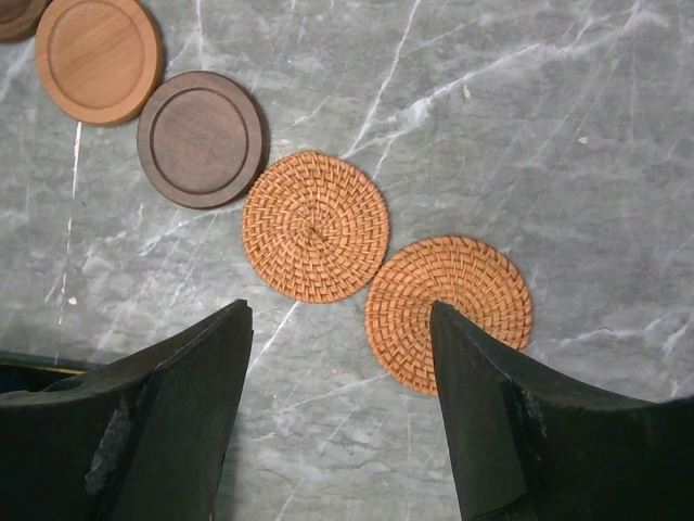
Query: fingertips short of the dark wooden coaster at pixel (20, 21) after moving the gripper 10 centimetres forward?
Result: yep
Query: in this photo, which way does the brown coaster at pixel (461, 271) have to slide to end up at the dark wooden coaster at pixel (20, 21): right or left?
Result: left
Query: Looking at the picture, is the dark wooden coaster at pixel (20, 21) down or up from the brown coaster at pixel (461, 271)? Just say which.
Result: up
